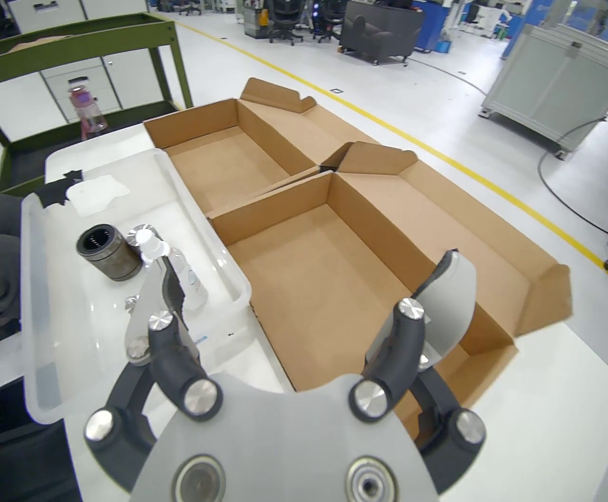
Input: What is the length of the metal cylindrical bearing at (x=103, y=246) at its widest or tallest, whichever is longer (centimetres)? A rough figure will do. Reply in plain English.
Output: Judging from the image, the metal cylindrical bearing at (x=103, y=246) is about 8 centimetres long.
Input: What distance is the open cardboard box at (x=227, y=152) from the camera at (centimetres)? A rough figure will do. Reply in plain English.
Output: The camera is separated from the open cardboard box at (x=227, y=152) by 51 centimetres.
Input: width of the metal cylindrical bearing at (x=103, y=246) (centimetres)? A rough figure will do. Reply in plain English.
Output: The real-world width of the metal cylindrical bearing at (x=103, y=246) is close to 5 centimetres.
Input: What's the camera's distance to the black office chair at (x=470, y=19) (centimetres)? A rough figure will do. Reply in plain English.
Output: The camera sees the black office chair at (x=470, y=19) at a depth of 491 centimetres.
